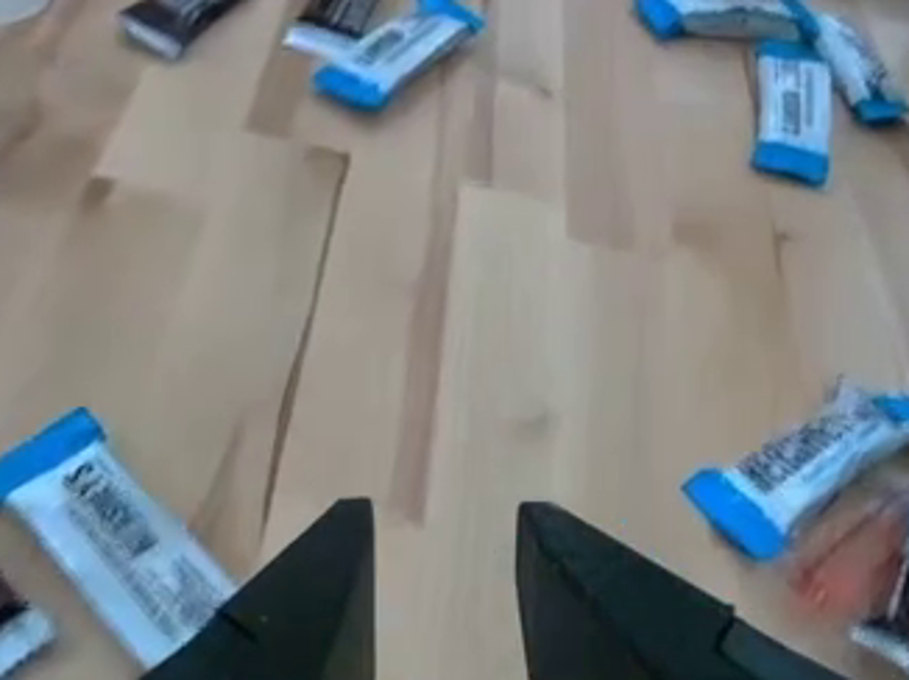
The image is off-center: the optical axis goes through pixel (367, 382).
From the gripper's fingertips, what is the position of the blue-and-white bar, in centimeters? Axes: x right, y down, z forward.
(-7.5, 2.1, 11.4)
